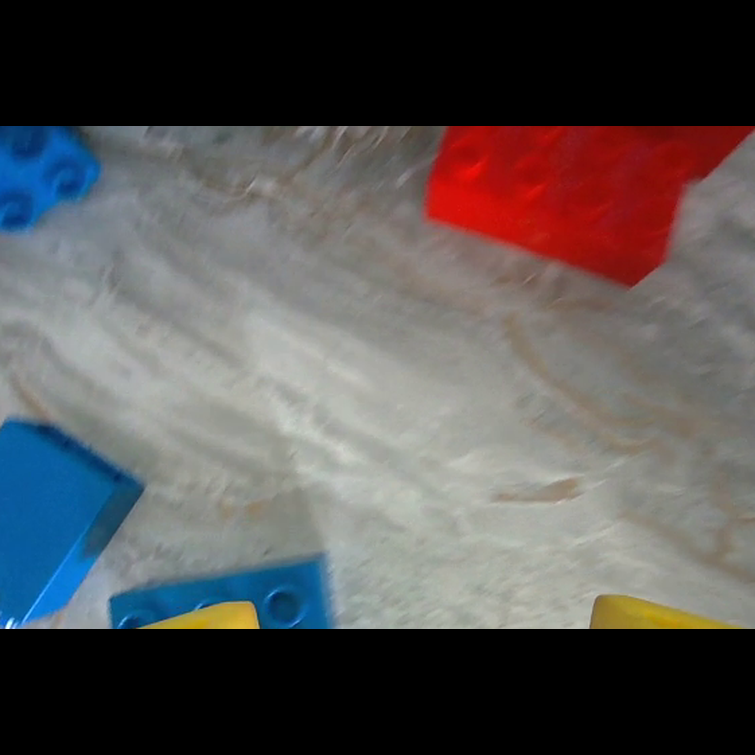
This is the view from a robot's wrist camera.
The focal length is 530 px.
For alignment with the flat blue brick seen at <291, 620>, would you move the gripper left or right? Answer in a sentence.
For the flat blue brick seen at <291, 620>, it's left.
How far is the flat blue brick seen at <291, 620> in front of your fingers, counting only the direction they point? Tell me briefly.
18 mm along the approach axis.
